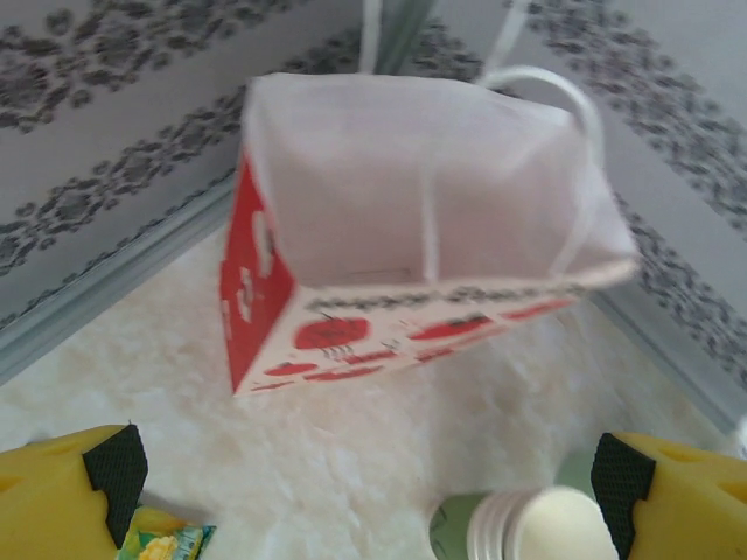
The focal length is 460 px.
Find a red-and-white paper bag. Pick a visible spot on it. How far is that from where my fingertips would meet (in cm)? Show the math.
Where the fingertips would meet: at (369, 451), depth ≈ 9.4 cm
Red-and-white paper bag: at (377, 271), depth ≈ 50.3 cm
Ahead = object depth - fingertip depth = 50.3 - 9.4 = 40.9 cm
Right of the fingertips ≈ 1.2 cm
Down from the fingertips ≈ -4.8 cm
Total distance = sqrt(ahead^2 + right^2 + down^2) = sqrt(40.9^2 + 1.2^2 + (-4.8)^2) = 41.2 cm
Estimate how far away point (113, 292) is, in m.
0.418
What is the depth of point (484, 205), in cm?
35.3
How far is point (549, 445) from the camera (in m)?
0.510
